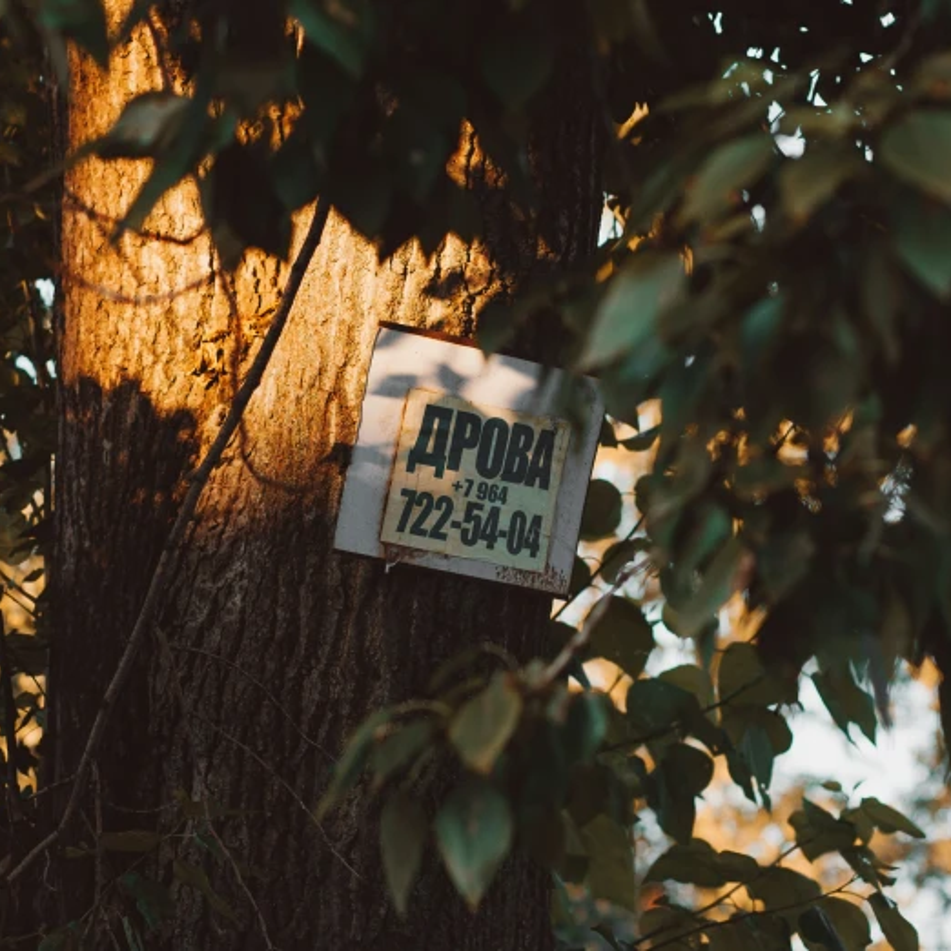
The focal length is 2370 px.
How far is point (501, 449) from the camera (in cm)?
243.4
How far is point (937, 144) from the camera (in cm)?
157.0
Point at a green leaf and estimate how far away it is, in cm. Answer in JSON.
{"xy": [474, 837], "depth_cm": 168.5}
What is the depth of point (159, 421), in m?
2.497
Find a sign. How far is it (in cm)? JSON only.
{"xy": [469, 461], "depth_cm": 242.7}
